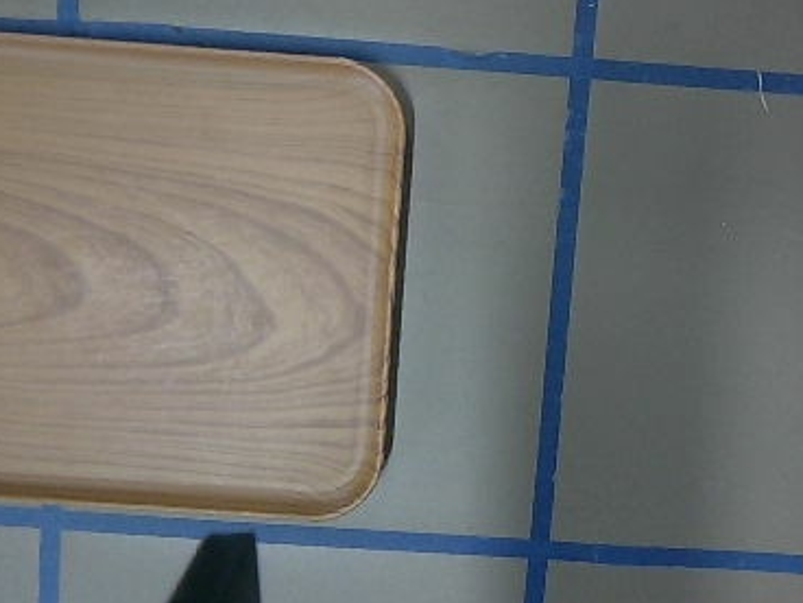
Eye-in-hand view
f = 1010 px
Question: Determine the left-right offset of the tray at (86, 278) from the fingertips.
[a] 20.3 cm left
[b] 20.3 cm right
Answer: [a]

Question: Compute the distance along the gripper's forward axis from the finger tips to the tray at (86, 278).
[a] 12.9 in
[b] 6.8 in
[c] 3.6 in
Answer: [a]

